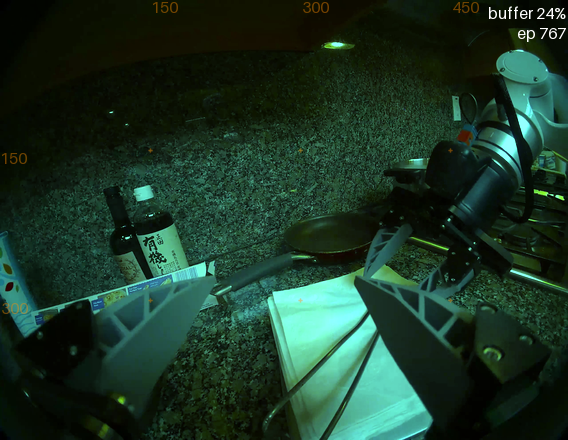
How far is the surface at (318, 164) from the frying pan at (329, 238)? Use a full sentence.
Measured point to point, the surface at (318, 164) and the frying pan at (329, 238) are 8.7 inches apart.
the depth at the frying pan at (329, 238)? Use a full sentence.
From the lens, the frying pan at (329, 238) is about 18.9 inches away.
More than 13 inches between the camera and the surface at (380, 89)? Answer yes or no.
Yes
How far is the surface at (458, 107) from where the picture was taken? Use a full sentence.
From the viewpoint of this photo, the surface at (458, 107) is 32.9 inches away.
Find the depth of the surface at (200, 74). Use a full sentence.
Relative to the camera, the surface at (200, 74) sits at a depth of 16.4 inches.
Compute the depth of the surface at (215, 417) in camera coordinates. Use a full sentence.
The surface at (215, 417) is at a depth of 6.9 inches.
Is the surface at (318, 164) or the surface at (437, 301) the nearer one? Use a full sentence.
Of the surface at (318, 164) and the surface at (437, 301), the lower depth value goes to the surface at (437, 301).
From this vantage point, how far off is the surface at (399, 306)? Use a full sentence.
The estimated depth of the surface at (399, 306) from the camera is 3.0 inches.
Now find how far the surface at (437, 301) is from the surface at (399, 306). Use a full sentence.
distance from the surface at (399, 306) to the surface at (437, 301) is roughly 0.6 inches
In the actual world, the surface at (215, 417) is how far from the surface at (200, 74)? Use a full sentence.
The estimated distance from the surface at (200, 74) to the surface at (215, 417) is 22.2 inches.
